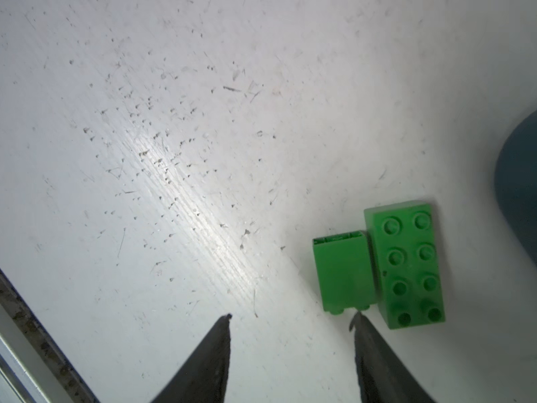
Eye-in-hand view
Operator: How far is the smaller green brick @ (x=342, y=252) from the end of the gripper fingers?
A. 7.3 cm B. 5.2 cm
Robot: B
